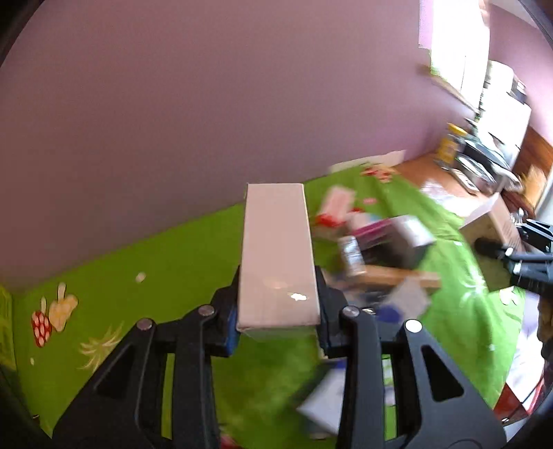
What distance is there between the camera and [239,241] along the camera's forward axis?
0.234m

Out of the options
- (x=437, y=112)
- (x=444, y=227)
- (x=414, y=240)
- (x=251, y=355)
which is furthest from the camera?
(x=437, y=112)

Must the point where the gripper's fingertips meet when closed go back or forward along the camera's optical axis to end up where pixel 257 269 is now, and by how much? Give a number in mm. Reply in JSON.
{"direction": "back", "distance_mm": 36}

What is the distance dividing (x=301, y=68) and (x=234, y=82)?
0.290ft

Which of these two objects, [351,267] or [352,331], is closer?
[352,331]

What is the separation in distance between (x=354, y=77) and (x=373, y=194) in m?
0.189

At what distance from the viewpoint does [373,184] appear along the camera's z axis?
0.334 metres

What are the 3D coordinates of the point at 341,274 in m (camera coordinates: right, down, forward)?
(0.064, 0.059, 0.205)

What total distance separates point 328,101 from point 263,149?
0.120 metres

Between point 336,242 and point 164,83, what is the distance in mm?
247

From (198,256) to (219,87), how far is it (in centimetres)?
17.9

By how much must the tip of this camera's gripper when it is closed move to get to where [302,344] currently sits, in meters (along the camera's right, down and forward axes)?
(0.019, 0.070, 0.020)

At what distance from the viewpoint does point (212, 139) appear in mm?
214

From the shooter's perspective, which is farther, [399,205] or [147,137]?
[399,205]

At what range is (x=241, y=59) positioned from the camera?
0.565 feet

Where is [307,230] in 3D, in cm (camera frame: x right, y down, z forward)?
(1.4, 0.7, 10.8)

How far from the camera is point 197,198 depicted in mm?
247

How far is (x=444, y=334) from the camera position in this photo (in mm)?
145

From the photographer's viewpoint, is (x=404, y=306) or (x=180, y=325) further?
(x=404, y=306)

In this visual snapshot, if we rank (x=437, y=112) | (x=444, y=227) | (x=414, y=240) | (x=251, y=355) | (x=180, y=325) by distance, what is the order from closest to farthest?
(x=180, y=325)
(x=251, y=355)
(x=414, y=240)
(x=444, y=227)
(x=437, y=112)

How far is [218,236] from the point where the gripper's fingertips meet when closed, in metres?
0.128

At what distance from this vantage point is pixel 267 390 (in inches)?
4.73

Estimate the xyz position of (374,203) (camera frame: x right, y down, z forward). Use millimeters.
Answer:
(142, -19, 295)

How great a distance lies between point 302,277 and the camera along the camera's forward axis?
9.3cm

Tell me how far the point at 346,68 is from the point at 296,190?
0.247 meters

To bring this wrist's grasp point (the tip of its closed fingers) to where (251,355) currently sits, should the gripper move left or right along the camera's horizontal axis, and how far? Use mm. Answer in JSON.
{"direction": "left", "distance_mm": 22}

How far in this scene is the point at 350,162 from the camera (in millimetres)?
381
